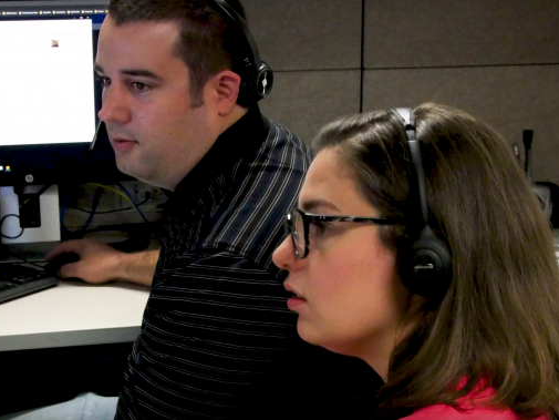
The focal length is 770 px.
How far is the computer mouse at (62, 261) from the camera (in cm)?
155.4
